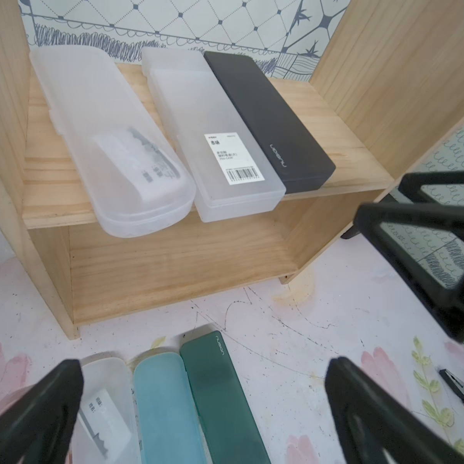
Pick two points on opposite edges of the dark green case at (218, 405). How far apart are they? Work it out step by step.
Real size ≈ 7.0 cm
Edge pixels: (197, 413), (244, 396)
Size in pixels = √((244 - 197)² + (413 - 396)²) = 50 px
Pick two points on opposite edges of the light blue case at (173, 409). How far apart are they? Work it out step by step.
Real size ≈ 7.6 cm
Edge pixels: (138, 413), (194, 407)
Size in pixels = √((194 - 138)² + (413 - 407)²) = 56 px
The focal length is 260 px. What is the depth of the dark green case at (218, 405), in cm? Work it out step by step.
Distance = focal length × real size / size in pixels = 260 × 7.0 / 50 = 36.4 cm
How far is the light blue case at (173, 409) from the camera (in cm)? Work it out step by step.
Distance = focal length × real size / size in pixels = 260 × 7.6 / 56 = 35.3 cm
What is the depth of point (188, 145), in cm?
20.9
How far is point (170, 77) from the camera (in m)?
0.260
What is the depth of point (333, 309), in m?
0.524
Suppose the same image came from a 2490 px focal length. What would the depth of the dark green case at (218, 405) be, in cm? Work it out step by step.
Distance = focal length × real size / size in pixels = 2490 × 7.0 / 50 = 348.6 cm
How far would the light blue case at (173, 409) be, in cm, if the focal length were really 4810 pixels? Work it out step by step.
Distance = focal length × real size / size in pixels = 4810 × 7.6 / 56 = 652.8 cm
